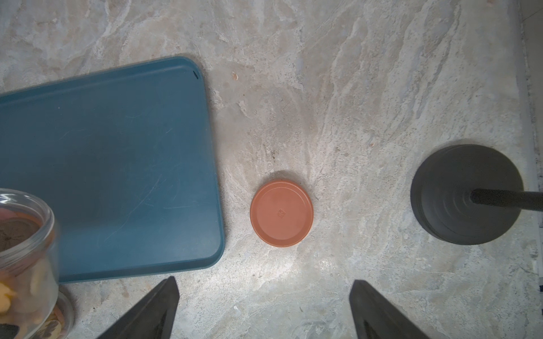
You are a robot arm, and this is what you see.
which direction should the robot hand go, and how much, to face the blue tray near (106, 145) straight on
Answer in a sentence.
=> Pointing the fingers straight at the blue tray calls for a shift of 230 mm left and 6 mm up.
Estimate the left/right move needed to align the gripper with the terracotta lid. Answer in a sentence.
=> The left/right gap between the gripper fingers and the terracotta lid measures 22 mm right.
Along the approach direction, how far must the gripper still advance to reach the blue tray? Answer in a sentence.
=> The remaining forward travel before the fingers are even with the blue tray is 205 mm.
